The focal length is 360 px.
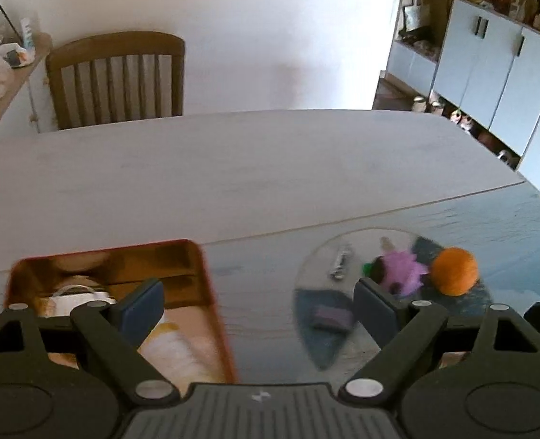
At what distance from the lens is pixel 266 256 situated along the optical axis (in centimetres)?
39.5

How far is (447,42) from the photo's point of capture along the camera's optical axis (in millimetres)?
2244

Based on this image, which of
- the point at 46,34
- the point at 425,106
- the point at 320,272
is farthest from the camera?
the point at 425,106

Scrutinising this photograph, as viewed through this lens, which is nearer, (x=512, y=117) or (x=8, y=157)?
(x=8, y=157)

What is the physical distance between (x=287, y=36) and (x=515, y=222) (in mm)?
1029

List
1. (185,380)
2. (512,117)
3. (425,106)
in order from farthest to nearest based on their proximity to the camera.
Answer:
(425,106)
(512,117)
(185,380)

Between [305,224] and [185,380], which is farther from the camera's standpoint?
[305,224]

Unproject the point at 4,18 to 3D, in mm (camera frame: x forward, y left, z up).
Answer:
(714, 787, 583)

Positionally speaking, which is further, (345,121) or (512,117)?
(512,117)

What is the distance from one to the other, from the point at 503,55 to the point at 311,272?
7.710 feet

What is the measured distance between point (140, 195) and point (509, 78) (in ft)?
7.812

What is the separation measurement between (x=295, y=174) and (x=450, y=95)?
2.473m

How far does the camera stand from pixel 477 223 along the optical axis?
473 mm

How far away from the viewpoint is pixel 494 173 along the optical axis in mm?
590

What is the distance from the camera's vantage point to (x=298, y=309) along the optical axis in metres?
0.348

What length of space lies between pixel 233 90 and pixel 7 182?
0.972m

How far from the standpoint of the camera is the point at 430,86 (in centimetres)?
257.3

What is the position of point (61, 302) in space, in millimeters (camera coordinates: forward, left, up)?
(283, 191, -79)

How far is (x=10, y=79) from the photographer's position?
0.612 metres

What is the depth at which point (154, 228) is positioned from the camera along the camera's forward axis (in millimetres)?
407

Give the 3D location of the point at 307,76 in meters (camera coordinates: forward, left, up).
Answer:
(1.328, -0.149, 0.561)

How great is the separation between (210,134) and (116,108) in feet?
2.336

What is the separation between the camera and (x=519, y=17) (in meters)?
1.796
